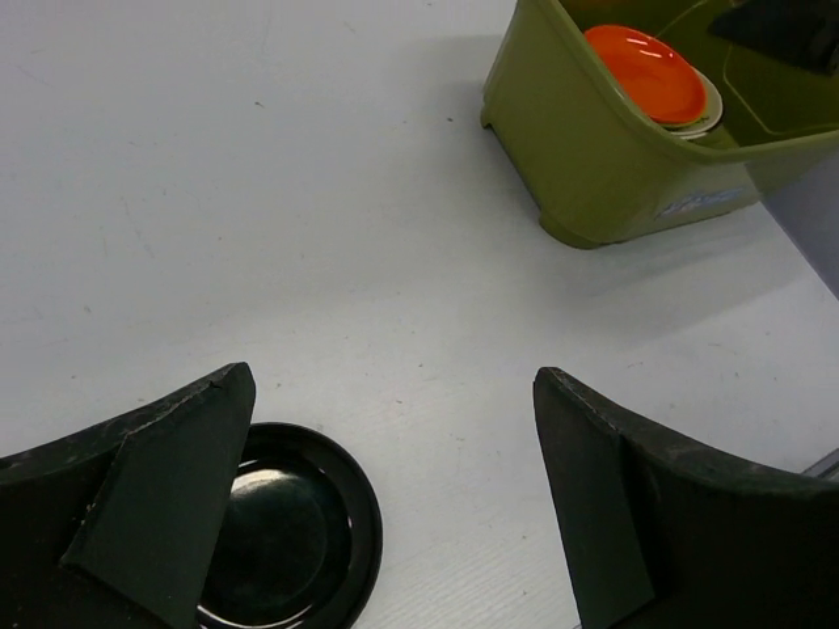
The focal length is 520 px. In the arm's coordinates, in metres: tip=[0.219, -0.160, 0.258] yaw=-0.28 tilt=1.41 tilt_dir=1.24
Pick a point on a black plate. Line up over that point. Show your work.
Black plate: at (282, 537)
Spot straight below the gripper: (298, 507)
Gap right in the image ≈ -0.008 m
Gap up in the image ≈ -0.019 m
Image right, in the arm's axes = (cos(yaw), sin(yaw)) = (cos(-0.28), sin(-0.28)) = (0.961, -0.276)
Image up, in the arm's axes = (-sin(yaw), cos(yaw)) = (0.276, 0.961)
Move = gap right · image right + gap up · image up = -0.008 · (0.961, -0.276) + (-0.019) · (0.276, 0.961) = (-0.013, -0.016) m
Goal = tip + move = (0.219, -0.160) + (-0.013, -0.016) = (0.206, -0.176) m
Length of the move = √((-0.013)² + (-0.016)²) = 0.021 m
Lined up already (within 0.02 m)? 0.021 ≥ 0.02, so no
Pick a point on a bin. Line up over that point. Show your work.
Bin: at (616, 157)
Spot straight below the gripper: (298, 507)
Gap right in the image ≈ 0.216 m
Gap up in the image ≈ 0.268 m
Image right, in the arm's axes = (cos(yaw), sin(yaw)) = (cos(-0.28), sin(-0.28)) = (0.961, -0.276)
Image up, in the arm's axes = (-sin(yaw), cos(yaw)) = (0.276, 0.961)
Move = gap right · image right + gap up · image up = 0.216 · (0.961, -0.276) + 0.268 · (0.276, 0.961) = (0.282, 0.198) m
Goal = tip + move = (0.219, -0.160) + (0.282, 0.198) = (0.501, 0.038) m
Length of the move = √(0.282² + 0.198²) = 0.345 m
Lined up already (within 0.02 m)? 0.345 ≥ 0.02, so no
